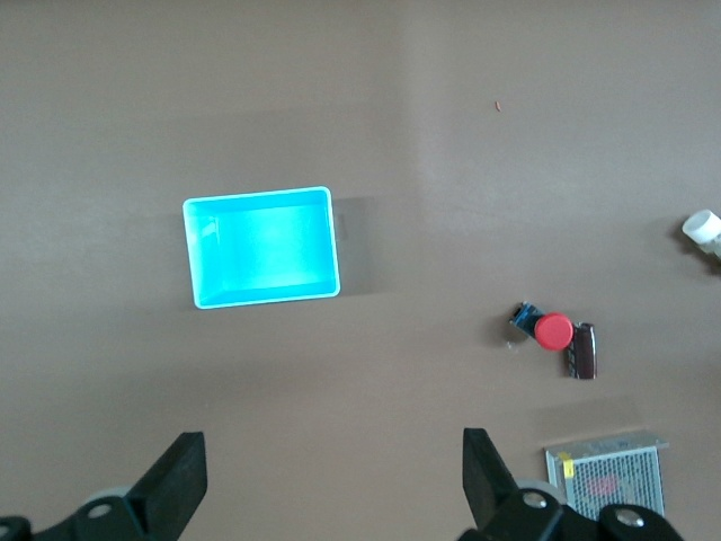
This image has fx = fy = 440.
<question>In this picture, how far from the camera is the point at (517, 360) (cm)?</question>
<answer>Maybe 51.2 cm.</answer>
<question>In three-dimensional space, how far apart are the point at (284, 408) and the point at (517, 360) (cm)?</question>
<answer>They're about 27.9 cm apart.</answer>
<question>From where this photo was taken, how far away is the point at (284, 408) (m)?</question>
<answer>0.508 m, roughly.</answer>
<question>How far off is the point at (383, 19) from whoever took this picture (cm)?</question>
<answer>Close to 48.2 cm.</answer>
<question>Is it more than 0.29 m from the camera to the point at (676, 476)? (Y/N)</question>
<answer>Y</answer>
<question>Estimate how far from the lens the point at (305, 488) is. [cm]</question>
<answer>It's roughly 51.5 cm from the lens.</answer>
